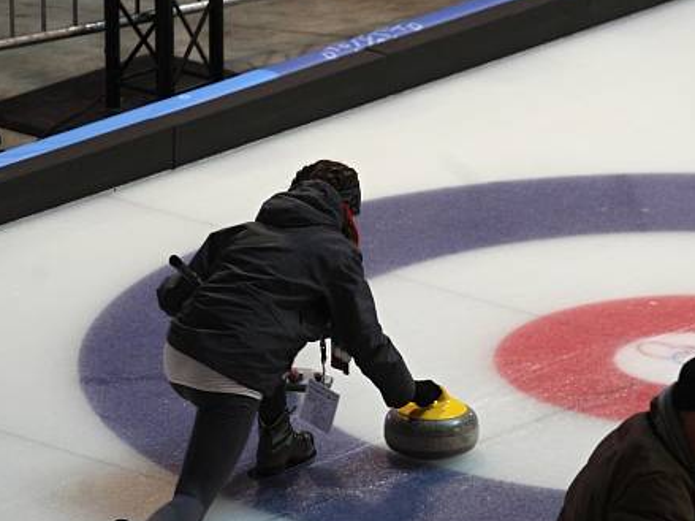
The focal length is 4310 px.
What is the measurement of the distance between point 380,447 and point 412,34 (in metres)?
6.80

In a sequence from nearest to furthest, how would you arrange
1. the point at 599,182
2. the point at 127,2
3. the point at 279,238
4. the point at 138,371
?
the point at 279,238
the point at 138,371
the point at 599,182
the point at 127,2

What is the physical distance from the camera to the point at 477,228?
18.0 metres

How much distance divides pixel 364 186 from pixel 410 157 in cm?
72

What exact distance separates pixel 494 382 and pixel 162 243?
282 centimetres

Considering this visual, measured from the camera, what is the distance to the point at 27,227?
1822 cm

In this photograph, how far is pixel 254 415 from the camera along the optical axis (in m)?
13.1

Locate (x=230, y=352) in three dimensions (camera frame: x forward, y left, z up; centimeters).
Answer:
(1280, 35, -27)

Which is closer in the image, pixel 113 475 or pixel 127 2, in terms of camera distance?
pixel 113 475

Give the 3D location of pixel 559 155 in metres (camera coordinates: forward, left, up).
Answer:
(19.39, -0.95, 0.47)

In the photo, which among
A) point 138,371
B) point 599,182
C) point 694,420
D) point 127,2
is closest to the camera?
point 694,420

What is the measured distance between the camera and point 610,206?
18317mm

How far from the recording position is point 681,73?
21.1 meters

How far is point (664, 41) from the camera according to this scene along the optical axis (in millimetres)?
21861

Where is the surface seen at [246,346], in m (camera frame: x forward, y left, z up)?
(12.81, 0.30, -0.25)

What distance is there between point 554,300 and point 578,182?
2.23m

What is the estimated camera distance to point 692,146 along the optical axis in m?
19.5

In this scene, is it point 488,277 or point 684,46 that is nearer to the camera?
point 488,277

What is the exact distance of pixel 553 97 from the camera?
2066 centimetres

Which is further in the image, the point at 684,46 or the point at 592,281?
the point at 684,46

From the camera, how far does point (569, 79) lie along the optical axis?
2105 cm

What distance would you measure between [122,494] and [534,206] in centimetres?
483

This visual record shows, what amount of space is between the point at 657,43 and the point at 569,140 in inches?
88.1
